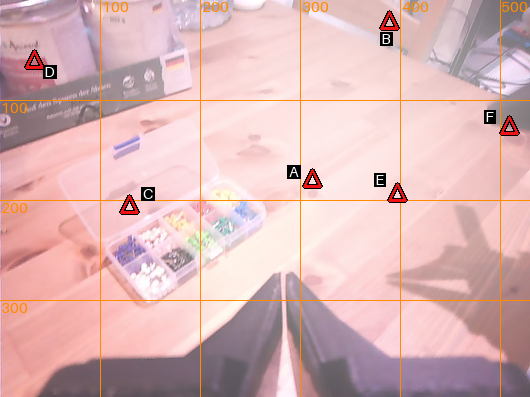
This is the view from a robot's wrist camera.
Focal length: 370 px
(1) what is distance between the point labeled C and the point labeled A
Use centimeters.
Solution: 18.3 cm
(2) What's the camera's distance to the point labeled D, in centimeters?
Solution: 36.9 cm
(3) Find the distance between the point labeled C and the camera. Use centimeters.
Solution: 35.2 cm
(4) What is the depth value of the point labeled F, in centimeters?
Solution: 22.3 cm
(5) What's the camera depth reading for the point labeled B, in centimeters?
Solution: 68.8 cm
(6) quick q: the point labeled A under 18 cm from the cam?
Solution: no
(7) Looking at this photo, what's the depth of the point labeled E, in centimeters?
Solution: 38.5 cm
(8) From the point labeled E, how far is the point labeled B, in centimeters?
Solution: 45.1 cm
